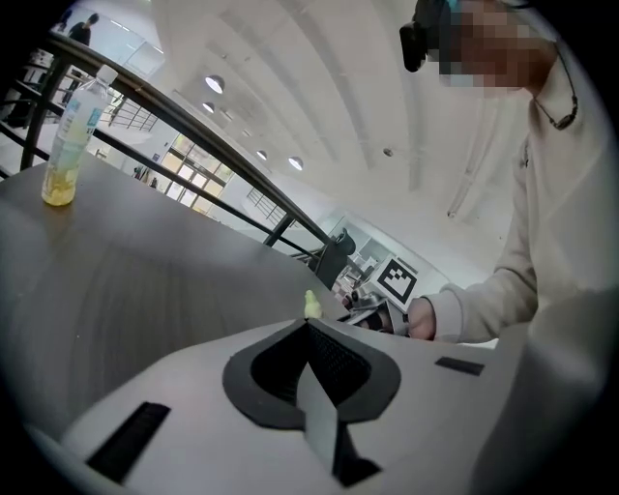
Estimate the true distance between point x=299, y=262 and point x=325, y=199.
4.15 m.
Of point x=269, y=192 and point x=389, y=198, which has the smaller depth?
Point x=269, y=192.
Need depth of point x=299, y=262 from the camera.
0.93 m.
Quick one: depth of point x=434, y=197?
2.65 m.
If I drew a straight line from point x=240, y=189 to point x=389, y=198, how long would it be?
6.18 m.
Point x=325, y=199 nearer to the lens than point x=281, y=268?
No.
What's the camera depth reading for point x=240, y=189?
6.29 m.
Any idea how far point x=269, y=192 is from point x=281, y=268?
0.39 m.
